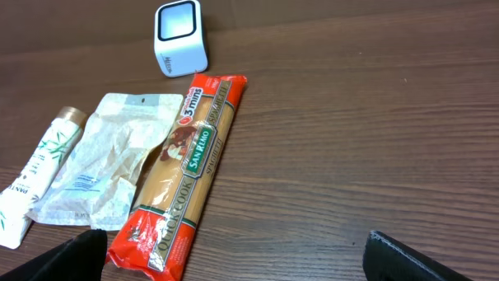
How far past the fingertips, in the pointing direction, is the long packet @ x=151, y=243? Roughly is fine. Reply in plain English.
For the fingertips to be even with the long packet @ x=151, y=243, the arm must advance 13 centimeters.

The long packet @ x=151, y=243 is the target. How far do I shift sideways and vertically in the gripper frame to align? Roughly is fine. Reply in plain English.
To center the long packet @ x=151, y=243 on the tool axis, the gripper moves 8 centimeters to the left and 13 centimeters down.

